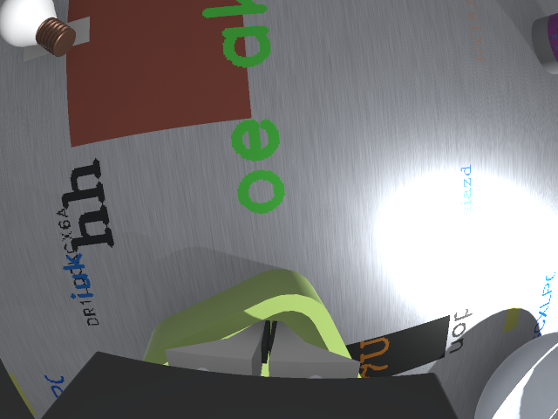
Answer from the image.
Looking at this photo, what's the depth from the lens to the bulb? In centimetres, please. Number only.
8.7
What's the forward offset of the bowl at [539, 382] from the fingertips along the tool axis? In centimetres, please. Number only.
5.2
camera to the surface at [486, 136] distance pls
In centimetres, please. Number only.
16.2
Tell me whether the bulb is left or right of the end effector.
left
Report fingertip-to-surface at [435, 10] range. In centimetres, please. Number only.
18.4
